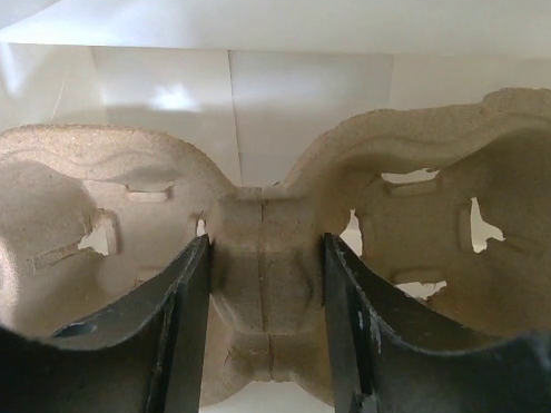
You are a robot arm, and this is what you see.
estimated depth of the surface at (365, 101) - 19.4cm
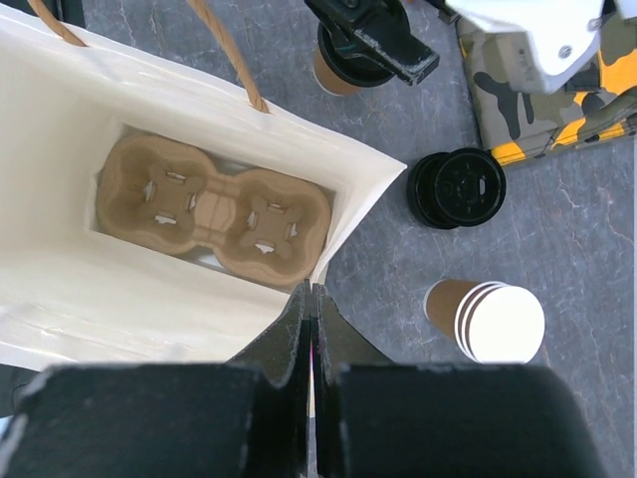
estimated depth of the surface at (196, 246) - 41.7cm
